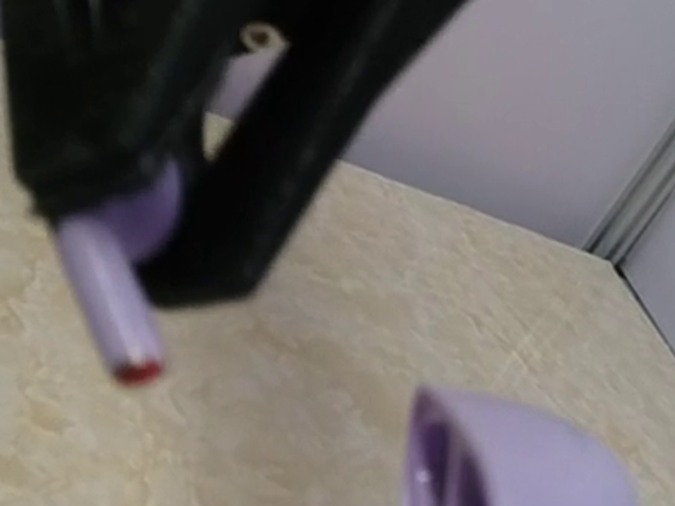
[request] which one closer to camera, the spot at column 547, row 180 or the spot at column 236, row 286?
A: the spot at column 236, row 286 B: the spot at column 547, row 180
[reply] A
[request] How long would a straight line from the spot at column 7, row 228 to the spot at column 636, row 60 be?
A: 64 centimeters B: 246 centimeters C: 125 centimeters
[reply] A
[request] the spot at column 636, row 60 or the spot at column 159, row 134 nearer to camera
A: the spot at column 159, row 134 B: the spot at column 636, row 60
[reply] A
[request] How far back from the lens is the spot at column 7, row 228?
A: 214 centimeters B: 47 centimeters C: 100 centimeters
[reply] B
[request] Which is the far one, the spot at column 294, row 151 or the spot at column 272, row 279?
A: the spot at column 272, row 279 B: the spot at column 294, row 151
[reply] A
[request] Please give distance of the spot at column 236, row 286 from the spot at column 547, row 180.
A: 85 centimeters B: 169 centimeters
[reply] A
